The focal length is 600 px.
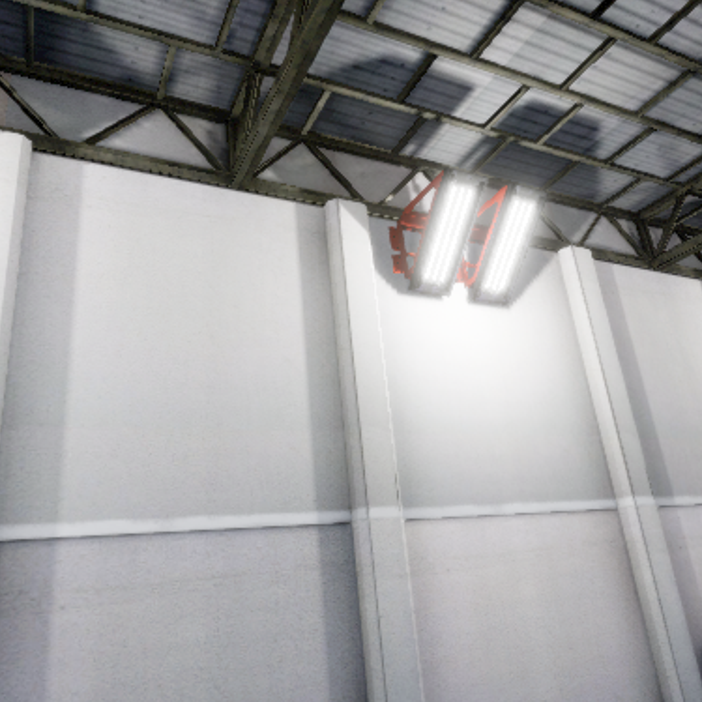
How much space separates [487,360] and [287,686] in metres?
4.68

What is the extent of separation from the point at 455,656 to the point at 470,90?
6794 mm

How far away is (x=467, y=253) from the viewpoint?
28.8 feet

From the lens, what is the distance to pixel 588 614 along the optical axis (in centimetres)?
752

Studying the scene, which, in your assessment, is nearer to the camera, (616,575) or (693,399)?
(616,575)

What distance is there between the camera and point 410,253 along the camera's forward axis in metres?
8.26

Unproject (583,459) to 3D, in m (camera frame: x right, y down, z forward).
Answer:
(3.19, 1.50, 8.39)

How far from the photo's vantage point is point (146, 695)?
5108 millimetres

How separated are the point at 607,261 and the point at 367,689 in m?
7.67

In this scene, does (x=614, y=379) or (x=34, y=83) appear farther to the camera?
(x=614, y=379)

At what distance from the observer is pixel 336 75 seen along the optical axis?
24.0 ft

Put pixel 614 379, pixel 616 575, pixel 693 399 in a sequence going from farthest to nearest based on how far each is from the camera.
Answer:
pixel 693 399
pixel 614 379
pixel 616 575

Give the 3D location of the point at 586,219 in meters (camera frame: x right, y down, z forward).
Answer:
(4.04, -2.26, 10.45)

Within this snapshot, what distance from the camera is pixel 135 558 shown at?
17.8ft

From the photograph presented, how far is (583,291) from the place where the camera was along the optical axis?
30.5 ft

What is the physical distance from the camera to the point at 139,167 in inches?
267

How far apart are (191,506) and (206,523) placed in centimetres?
22

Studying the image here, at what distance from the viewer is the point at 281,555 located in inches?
238

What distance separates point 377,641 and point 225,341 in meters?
3.46

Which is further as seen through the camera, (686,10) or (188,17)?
(686,10)

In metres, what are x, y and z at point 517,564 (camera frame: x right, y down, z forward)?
(2.00, 2.57, 7.30)

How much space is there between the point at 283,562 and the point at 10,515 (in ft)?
8.37

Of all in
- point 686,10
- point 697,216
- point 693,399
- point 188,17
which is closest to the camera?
point 188,17
